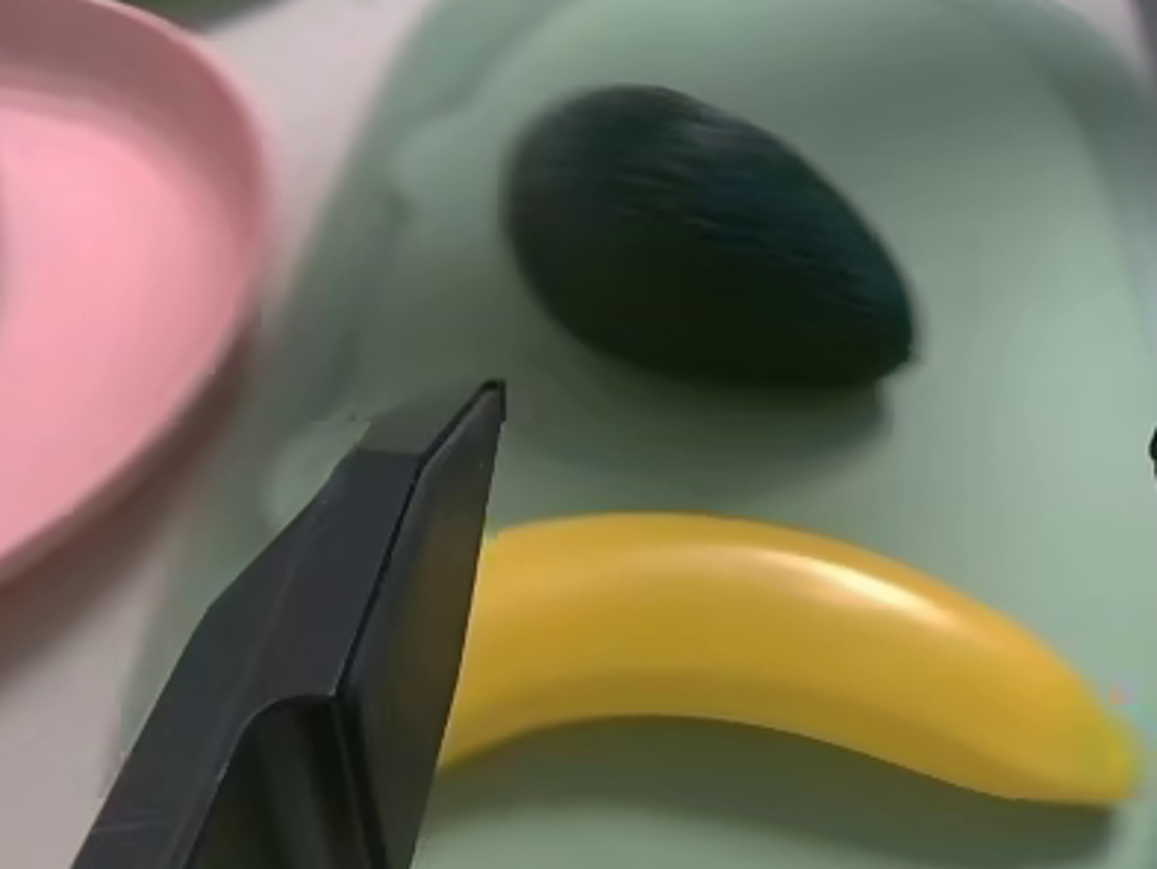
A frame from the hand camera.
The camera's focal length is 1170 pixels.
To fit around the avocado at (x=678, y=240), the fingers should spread 0.05 m.
